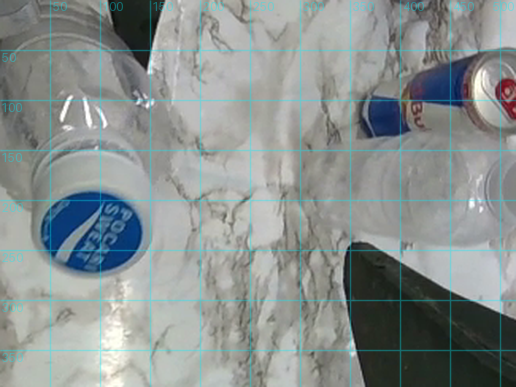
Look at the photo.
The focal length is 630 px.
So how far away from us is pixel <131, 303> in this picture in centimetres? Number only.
43.6
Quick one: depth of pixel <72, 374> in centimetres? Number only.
42.2
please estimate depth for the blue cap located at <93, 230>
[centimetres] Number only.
14.5
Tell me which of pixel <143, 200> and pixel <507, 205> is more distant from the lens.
pixel <507, 205>
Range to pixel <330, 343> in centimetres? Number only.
48.7
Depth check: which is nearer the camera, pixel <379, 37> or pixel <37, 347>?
pixel <37, 347>
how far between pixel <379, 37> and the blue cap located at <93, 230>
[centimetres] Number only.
40.0
